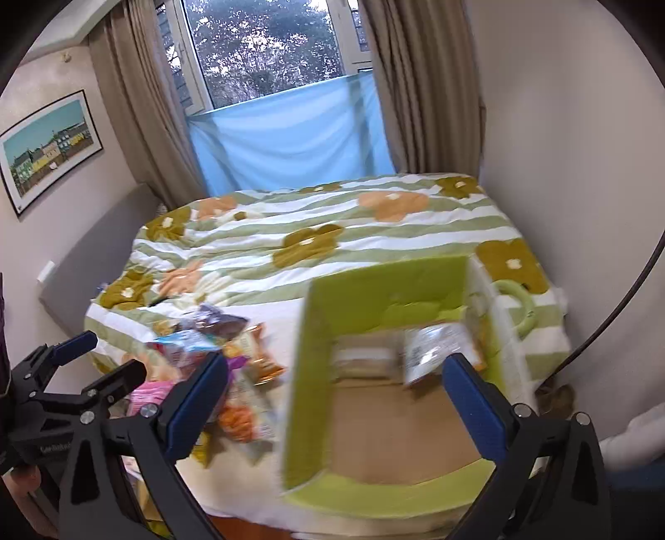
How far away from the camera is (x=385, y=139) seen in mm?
1354

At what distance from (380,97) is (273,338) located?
1.234 metres

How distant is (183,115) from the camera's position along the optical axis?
114.5 cm

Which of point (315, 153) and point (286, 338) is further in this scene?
point (315, 153)

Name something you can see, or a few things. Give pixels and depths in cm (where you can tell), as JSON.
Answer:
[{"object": "box", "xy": [374, 416], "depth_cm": 32.9}, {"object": "packet", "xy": [432, 345], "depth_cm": 30.9}, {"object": "grey headboard", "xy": [96, 249]}]

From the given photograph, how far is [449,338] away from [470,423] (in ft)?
0.820

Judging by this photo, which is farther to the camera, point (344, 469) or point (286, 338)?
point (286, 338)

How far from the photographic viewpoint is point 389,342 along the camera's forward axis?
37.7 cm

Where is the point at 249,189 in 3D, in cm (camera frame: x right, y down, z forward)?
(-57.5, -65.4, 161.0)

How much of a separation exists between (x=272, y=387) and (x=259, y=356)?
6.2 cm

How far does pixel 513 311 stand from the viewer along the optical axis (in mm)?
569

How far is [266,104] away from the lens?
1223 millimetres

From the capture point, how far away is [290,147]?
1.418 meters

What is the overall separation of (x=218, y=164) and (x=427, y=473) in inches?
73.15

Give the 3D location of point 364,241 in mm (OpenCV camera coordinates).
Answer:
(114, -155, 910)

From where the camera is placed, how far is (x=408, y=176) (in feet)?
4.042

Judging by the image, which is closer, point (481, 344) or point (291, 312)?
point (481, 344)

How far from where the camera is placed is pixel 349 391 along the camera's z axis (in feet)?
1.198
